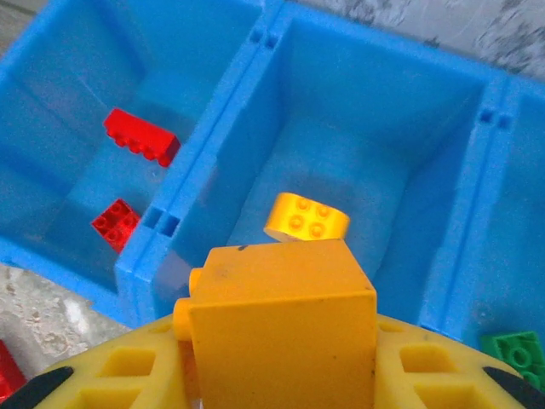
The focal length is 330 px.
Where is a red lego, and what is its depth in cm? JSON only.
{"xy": [145, 138], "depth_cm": 28.2}
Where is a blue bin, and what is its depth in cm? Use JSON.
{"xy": [364, 121], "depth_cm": 28.8}
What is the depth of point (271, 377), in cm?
7.0
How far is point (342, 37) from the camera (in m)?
0.219
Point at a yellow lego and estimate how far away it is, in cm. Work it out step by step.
Location: (298, 217)
Edges: (272, 212), (343, 238)
Span in pixels = sqrt((343 - 272)^2 + (238 - 212)^2) = 76 px
Physical span ≈ 5.8 cm
Distance = focal length * physical span / span in pixels = 330 * 5.8 / 76 = 25.2 cm
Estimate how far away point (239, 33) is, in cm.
25.2
